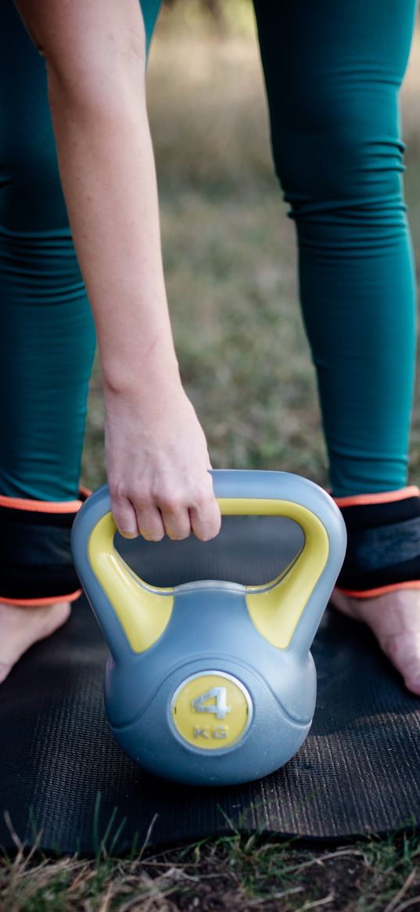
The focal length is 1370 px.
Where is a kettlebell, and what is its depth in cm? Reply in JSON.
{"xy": [214, 639], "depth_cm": 101.2}
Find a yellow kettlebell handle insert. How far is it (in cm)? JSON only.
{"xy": [260, 599], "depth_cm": 104.1}
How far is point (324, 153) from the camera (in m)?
1.215
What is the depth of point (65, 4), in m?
0.927
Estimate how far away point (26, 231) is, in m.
1.191
